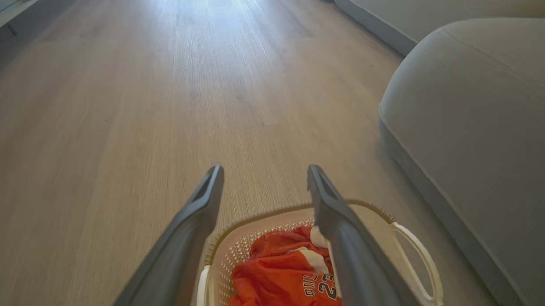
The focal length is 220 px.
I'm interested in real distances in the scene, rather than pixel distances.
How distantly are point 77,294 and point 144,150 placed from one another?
1.149 feet

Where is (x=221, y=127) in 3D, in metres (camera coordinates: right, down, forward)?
(-0.160, -0.080, 0.668)

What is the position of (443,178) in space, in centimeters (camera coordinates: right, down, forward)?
(32.0, 4.8, 39.5)

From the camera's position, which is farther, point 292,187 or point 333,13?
point 333,13

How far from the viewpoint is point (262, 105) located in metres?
0.738

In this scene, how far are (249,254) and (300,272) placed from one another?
0.300ft

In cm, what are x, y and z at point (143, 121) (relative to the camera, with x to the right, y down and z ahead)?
(-41.3, -10.0, 67.7)

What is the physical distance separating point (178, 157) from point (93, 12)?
1437mm

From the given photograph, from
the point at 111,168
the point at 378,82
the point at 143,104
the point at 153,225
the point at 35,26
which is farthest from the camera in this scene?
the point at 35,26

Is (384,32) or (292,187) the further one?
(384,32)

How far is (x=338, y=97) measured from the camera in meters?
0.777

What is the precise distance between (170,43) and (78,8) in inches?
38.27

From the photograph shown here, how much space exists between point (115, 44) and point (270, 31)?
2.550ft

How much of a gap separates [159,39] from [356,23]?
3.542 feet

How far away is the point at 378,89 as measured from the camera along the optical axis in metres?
0.804

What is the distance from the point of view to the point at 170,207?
1.655ft

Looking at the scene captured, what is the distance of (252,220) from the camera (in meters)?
0.340

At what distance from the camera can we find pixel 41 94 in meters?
0.758

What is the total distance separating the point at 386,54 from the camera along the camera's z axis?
97.5 cm

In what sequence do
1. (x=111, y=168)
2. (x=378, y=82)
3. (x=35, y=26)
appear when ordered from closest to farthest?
(x=111, y=168)
(x=378, y=82)
(x=35, y=26)

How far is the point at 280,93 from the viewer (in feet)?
2.575

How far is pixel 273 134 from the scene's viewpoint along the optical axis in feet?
2.144
